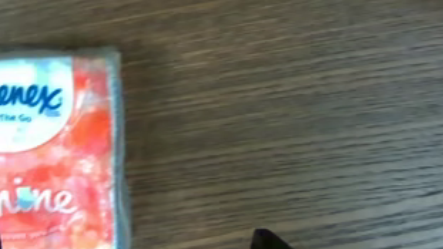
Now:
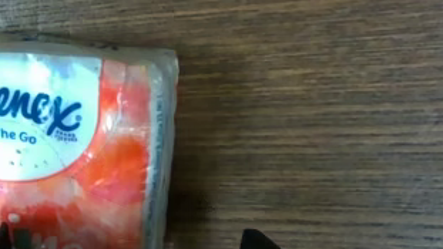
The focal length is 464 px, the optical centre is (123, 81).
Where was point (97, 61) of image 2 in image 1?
[69, 59]
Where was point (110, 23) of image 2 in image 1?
[66, 32]
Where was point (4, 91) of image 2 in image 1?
[4, 87]
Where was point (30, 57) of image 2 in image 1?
[20, 61]
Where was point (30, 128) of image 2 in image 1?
[26, 111]
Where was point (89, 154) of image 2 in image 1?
[69, 124]
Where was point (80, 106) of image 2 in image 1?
[61, 90]
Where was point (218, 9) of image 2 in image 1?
[143, 14]
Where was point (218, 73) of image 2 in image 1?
[148, 59]
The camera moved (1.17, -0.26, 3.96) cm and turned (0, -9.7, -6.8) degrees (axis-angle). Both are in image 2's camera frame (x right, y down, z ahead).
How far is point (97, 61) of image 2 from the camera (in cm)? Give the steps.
In image 1: (69, 59)
Lens distortion: small
Corrected for the turn = (69, 59) rotated by (0, 9.7, 6.8) degrees = (151, 58)
Parallax in x = 151 - 97 = 54 px
Pixels from centre = 151 - 123 = 28 px
Depth = (focal length * move right - pixels from centre * move ahead) / parallax = (464 * 1.17 - 28 * 3.96) / 54 = (542.88 - 110.88) / 54 = 432 / 54 = 8.0 cm
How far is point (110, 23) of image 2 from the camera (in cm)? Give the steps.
In image 1: (66, 32)
Lens distortion: small
Corrected for the turn = (66, 32) rotated by (0, 9.7, 6.8) degrees = (151, 31)
Parallax in x = 151 - 110 = 41 px
Pixels from centre = 151 - 123 = 28 px
Depth = (focal length * move right - pixels from centre * move ahead) / parallax = (464 * 1.17 - 28 * 3.96) / 41 = (542.88 - 110.88) / 41 = 432 / 41 = 10.5 cm
